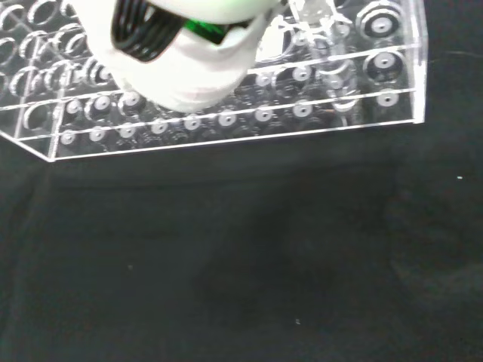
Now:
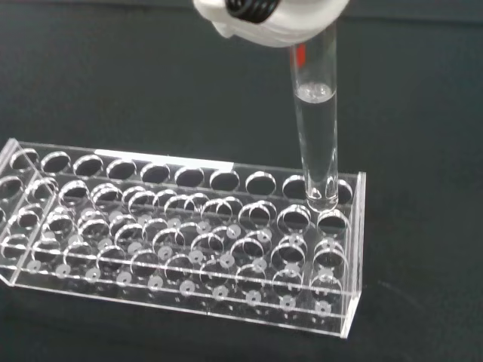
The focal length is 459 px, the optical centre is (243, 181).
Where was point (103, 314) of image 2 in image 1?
[148, 165]
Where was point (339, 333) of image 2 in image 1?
[411, 118]
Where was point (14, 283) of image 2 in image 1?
[54, 157]
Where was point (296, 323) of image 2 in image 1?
[358, 121]
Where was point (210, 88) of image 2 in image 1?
out of view
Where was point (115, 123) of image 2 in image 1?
out of view
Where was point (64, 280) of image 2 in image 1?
[101, 143]
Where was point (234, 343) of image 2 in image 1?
[291, 160]
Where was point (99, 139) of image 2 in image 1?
out of view
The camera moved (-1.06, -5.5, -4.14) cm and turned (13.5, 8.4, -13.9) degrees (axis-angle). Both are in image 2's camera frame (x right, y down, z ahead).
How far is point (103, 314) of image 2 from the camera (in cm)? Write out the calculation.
In image 1: (148, 165)
Lens distortion: small
With the camera's turn undone = (148, 165) rotated by (-13.5, -8.4, 13.9) degrees = (67, 243)
Disparity in y = 243 - 314 = -71 px
Pixels from centre = 243 - 181 = 62 px
Depth = (focal length * move down - pixels from centre * move ahead) / disparity = (459 * (-5.5) - 62 * (-4.14)) / (-71) = (-2524.5 - (-256.68)) / (-71) = -2267.82 / (-71) = 31.9 cm
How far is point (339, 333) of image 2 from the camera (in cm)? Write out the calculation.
In image 1: (411, 118)
Lens distortion: small
With the camera's turn undone = (411, 118) rotated by (-13.5, -8.4, 13.9) degrees = (336, 259)
Disparity in y = 259 - 333 = -74 px
Pixels from centre = 259 - 181 = 78 px
Depth = (focal length * move down - pixels from centre * move ahead) / disparity = (459 * (-5.5) - 78 * (-4.14)) / (-74) = (-2524.5 - (-322.92)) / (-74) = -2201.58 / (-74) = 29.8 cm
